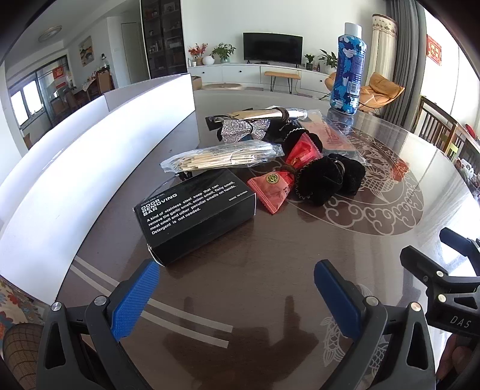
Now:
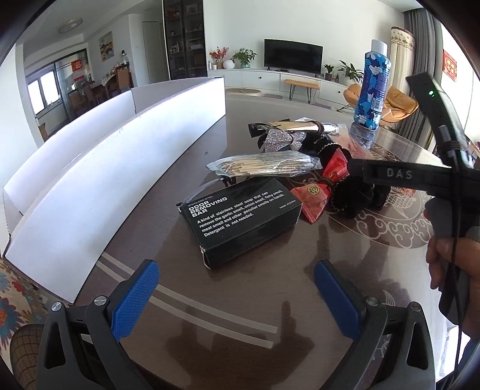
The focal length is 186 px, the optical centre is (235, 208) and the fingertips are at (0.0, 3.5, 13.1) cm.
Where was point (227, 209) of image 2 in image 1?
[175, 205]
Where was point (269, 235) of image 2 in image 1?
[223, 229]
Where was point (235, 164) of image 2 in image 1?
[185, 159]
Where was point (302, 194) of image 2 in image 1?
[260, 184]
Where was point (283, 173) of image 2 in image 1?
[237, 163]
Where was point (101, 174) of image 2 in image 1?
[66, 181]
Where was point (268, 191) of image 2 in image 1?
[219, 184]
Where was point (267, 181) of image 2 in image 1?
[221, 174]
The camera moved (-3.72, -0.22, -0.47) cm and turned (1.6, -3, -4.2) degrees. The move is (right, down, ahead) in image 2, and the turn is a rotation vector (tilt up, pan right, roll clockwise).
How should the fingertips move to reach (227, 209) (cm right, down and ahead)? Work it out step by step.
In image 1: (175, 205)
Lens distortion: small
With the camera's turn undone = (175, 205) rotated by (-1.6, 3, 4.2) degrees = (186, 206)
Shift in x = 186 - 227 = -41 px
Pixels from centre = 186 - 235 = -49 px
Depth = (focal length * move right - pixels from centre * move ahead) / shift = (186 * (-3.72) - (-49) * (-0.47)) / (-41) = (-691.92 - 23.03) / (-41) = -714.95 / (-41) = 17.4 cm
Right of the camera = (x - centre x) * depth / focal length = (227 - 235) * 17.4 / 186 = -0.7 cm
Down from the camera = (y - centre y) * depth / focal length = (209 - 208) * 17.4 / 186 = 0.1 cm
Offset = (right, down, depth) - fingertips = (-0.7, 0.1, 17.4) - (0.0, 3.5, 13.1) = (-0.7, -3.4, 4.3) cm
Is that point where the fingertips would close? no
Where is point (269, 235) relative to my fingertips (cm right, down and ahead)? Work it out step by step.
In image 1: (223, 229)
Lens distortion: small
With the camera's turn undone = (223, 229) rotated by (-1.6, 3, 4.2) degrees = (231, 234)
Shift in x = 231 - 269 = -38 px
Pixels from centre = 231 - 235 = -4 px
Depth = (focal length * move right - pixels from centre * move ahead) / shift = (186 * (-3.72) - (-4) * (-0.47)) / (-38) = (-691.92 - 1.88) / (-38) = -693.8 / (-38) = 18.3 cm
Right of the camera ~ 3.5 cm
Down from the camera ~ 2.7 cm
Offset = (right, down, depth) - fingertips = (3.5, 2.7, 18.3) - (0.0, 3.5, 13.1) = (3.5, -0.8, 5.2) cm
Is that point where the fingertips would close? no
